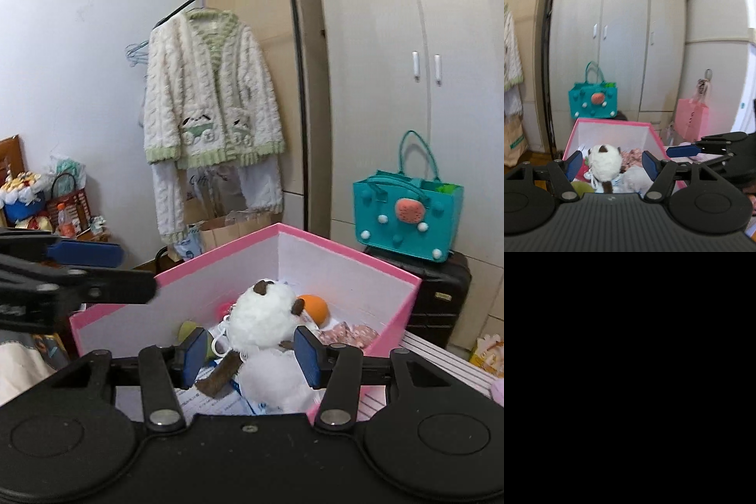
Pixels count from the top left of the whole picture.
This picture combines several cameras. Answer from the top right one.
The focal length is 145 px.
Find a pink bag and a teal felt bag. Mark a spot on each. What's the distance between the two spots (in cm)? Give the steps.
Pink bag: at (691, 120), depth ≈ 87.5 cm
Teal felt bag: at (593, 103), depth ≈ 85.8 cm
Gap in the image plane ≈ 66.0 cm
Depth gap = 87.5 - 85.8 = 1.7 cm
Distance = √(gap in the image plane² + depth gap²) = √(66.0² + 1.7²) = 66.0 cm
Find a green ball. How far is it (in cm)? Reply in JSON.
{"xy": [581, 189], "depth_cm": 26.4}
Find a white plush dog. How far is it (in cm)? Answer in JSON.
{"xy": [605, 165], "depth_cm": 28.7}
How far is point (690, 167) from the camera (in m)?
0.088
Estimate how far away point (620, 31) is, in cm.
88.3
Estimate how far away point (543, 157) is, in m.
1.282
